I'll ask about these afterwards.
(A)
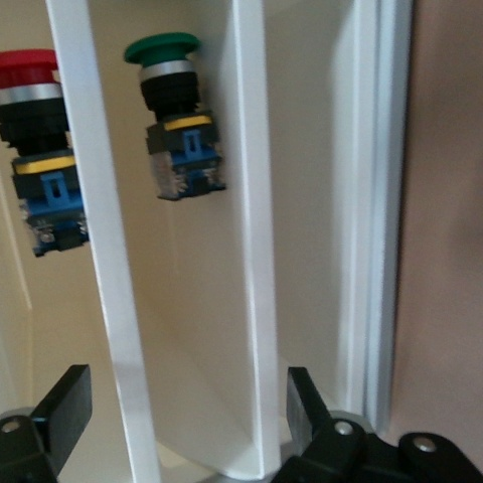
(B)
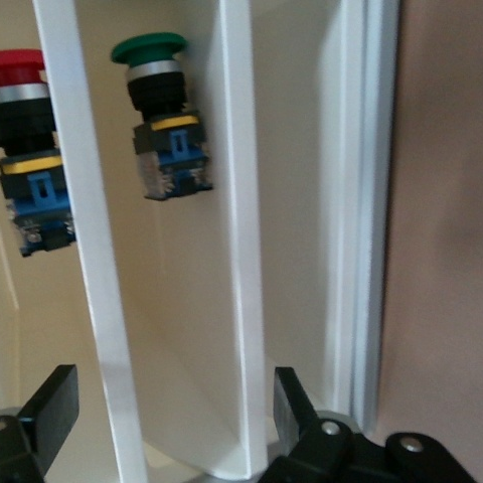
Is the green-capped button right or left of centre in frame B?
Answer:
left
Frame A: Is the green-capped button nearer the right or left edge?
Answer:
left
